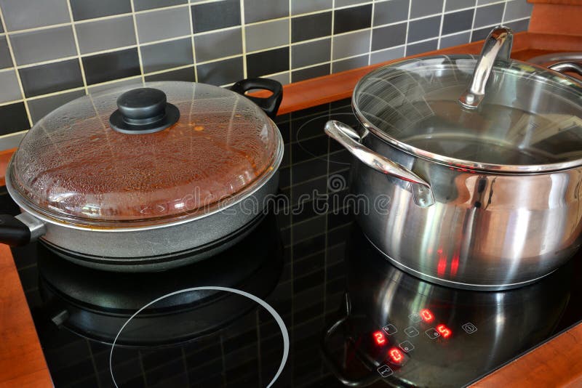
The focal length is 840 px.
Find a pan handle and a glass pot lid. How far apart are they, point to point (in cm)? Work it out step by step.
Pan handle: pixel (379, 162), depth ≈ 74.4 cm
Glass pot lid: pixel (145, 156), depth ≈ 80.1 cm
Gap across the image ≈ 21.6 cm
Depth gap = 80.1 − 74.4 = 5.7 cm
Total distance = √(gap across the image² + depth gap²) = √(21.6² + 5.7²) = 22.3 cm
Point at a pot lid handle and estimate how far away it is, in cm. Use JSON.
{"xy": [486, 64], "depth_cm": 82.9}
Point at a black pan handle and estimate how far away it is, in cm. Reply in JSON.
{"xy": [262, 102], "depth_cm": 95.8}
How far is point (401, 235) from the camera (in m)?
0.801
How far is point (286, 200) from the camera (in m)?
0.965
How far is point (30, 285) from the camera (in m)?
0.832
